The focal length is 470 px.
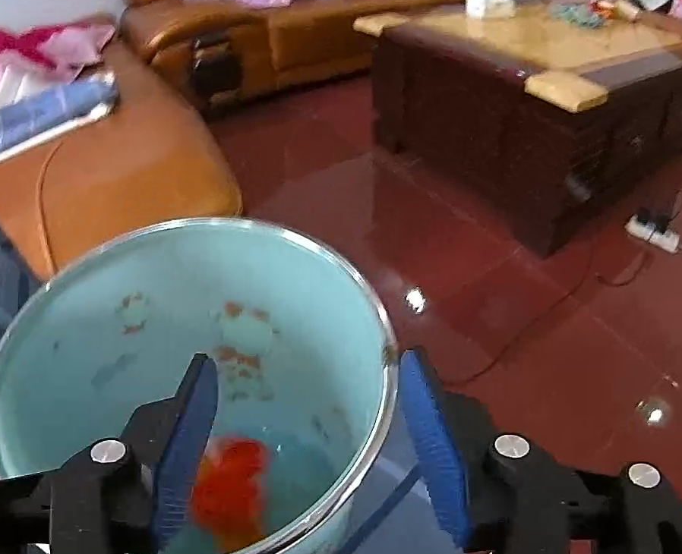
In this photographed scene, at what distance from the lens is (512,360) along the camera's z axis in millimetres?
920

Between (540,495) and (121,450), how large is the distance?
0.072 m

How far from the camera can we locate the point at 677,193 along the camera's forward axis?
1288 millimetres

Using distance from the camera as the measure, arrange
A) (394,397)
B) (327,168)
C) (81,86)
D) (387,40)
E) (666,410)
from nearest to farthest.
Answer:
(394,397) → (666,410) → (81,86) → (387,40) → (327,168)

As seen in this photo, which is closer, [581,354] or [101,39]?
[581,354]

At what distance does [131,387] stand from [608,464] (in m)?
0.815

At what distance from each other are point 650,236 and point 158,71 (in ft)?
5.724

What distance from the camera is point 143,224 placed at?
75.8 cm

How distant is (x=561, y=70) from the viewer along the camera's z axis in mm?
934

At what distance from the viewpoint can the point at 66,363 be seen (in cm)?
27.0

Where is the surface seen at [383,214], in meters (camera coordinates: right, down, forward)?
(0.118, -0.173, 1.296)

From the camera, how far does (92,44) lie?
4.865 feet

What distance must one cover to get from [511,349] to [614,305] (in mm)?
312

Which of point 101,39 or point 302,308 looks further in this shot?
point 101,39

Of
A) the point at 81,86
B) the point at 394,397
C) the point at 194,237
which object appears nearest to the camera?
the point at 394,397

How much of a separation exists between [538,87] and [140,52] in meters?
1.422

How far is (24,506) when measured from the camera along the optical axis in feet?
0.203

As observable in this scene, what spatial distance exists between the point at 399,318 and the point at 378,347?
82.5cm

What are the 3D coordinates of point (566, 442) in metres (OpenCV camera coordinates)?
(0.427, 0.314, 0.772)

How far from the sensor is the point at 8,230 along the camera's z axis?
2.271 ft

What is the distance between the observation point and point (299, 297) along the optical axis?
0.296m

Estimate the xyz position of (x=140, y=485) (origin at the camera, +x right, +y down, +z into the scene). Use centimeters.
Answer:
(-3.4, 3.7, 7.0)
